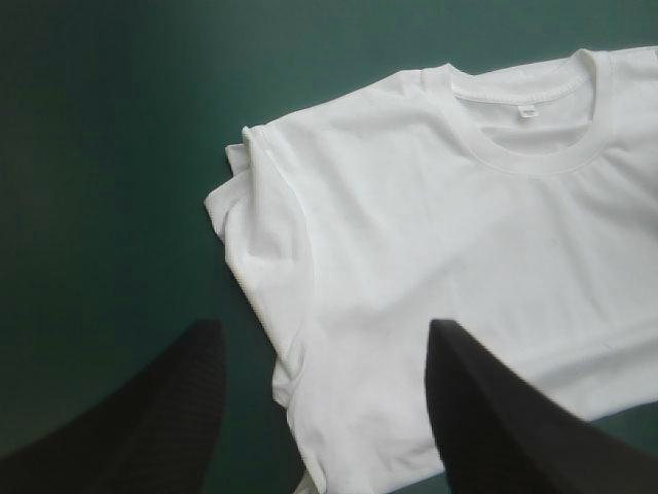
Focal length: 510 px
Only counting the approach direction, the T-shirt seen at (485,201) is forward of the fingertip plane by 32.6 cm.
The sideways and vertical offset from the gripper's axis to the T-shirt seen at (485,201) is 14.4 cm right and 7.1 cm down.
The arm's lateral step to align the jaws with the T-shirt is 14.4 cm right.
